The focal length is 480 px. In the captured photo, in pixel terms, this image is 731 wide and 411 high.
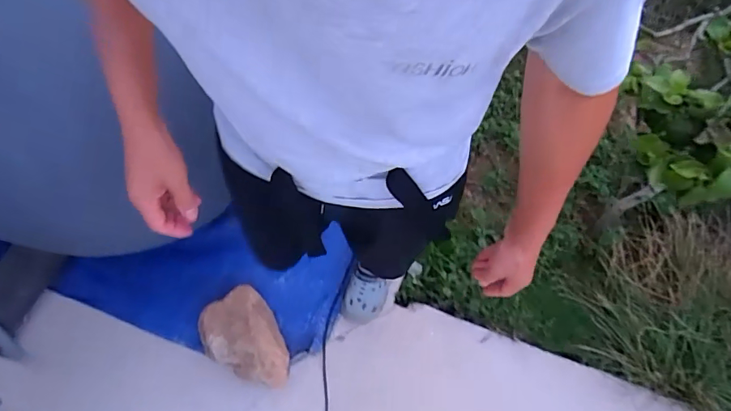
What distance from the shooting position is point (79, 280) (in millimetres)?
1313

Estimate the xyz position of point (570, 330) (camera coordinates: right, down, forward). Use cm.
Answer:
(52.4, 32.1, 123.0)

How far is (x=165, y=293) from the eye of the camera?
1.303m

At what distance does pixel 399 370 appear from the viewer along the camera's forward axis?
127.3cm

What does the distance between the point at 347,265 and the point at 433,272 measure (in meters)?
0.242

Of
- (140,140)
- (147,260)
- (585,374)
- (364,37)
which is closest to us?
(364,37)

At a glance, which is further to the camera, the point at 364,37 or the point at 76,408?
the point at 76,408

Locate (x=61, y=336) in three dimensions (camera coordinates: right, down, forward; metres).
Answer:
(-0.868, 0.376, 1.357)

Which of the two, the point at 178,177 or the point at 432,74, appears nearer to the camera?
the point at 432,74

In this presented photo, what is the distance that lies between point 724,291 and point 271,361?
1.118m

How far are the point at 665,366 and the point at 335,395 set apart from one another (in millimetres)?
819

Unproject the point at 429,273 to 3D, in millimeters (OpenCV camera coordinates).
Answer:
(178, 189, 1320)

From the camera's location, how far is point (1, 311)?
1338 mm

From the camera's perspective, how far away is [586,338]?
122.5 centimetres

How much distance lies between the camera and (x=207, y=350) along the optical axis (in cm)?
120.9

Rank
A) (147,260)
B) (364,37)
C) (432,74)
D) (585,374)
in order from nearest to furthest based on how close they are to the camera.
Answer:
(364,37) < (432,74) < (585,374) < (147,260)

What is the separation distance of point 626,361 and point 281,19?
4.018 ft

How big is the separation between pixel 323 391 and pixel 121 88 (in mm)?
963

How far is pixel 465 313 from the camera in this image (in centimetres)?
127.4

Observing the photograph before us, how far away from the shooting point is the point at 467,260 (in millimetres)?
1317

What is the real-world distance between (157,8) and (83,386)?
4.409 feet

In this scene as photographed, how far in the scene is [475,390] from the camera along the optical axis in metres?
1.267
